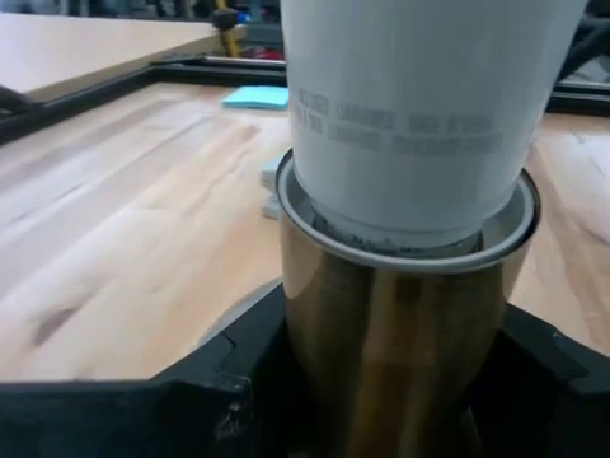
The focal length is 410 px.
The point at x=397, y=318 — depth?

Around 0.059 meters.

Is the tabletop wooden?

Yes, the tabletop has a visible wood grain.

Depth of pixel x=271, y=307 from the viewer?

Around 0.087 meters.

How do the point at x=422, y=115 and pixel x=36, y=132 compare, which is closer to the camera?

The point at x=422, y=115.

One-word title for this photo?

Stacked

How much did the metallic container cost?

I can't tell its price from the photo.

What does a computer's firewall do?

It monitors network traffic and blocks connections that aren't allowed.

